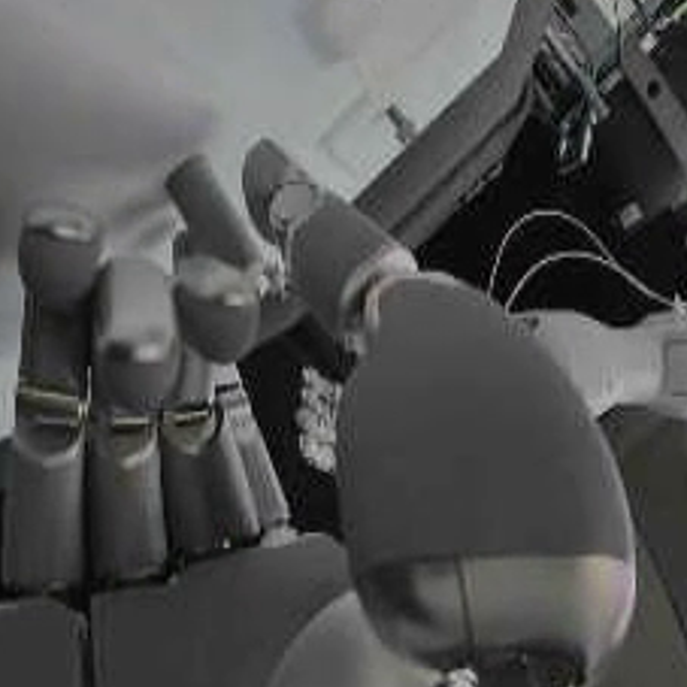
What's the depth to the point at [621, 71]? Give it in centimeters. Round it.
About 90 cm.
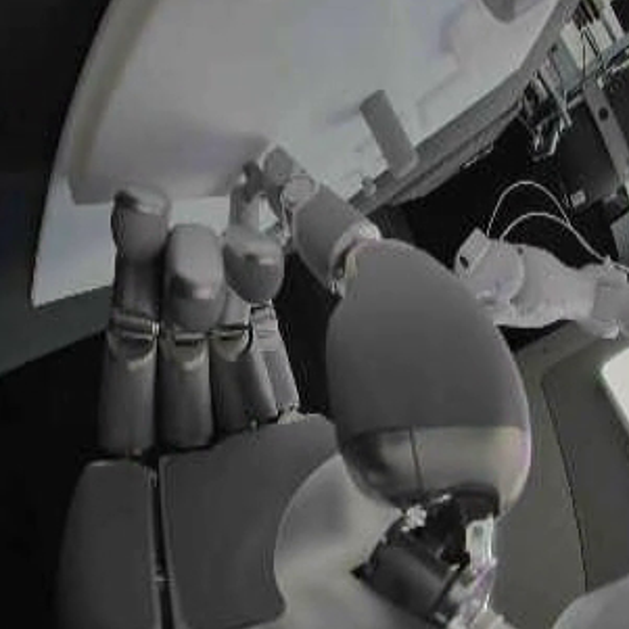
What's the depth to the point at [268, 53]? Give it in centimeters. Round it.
About 7 cm.
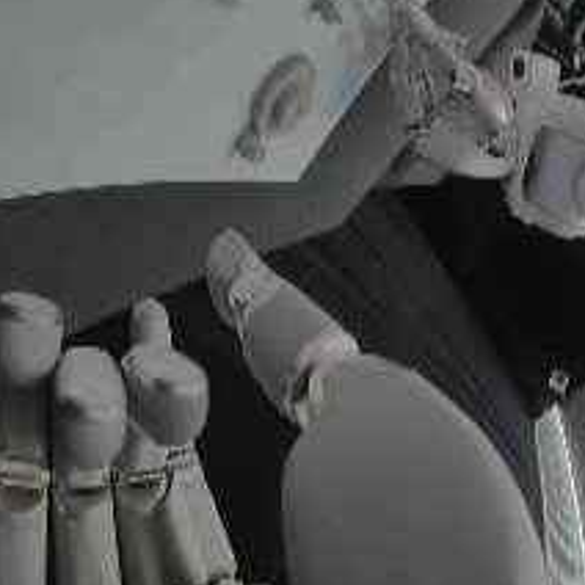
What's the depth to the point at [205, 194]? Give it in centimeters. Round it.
About 33 cm.
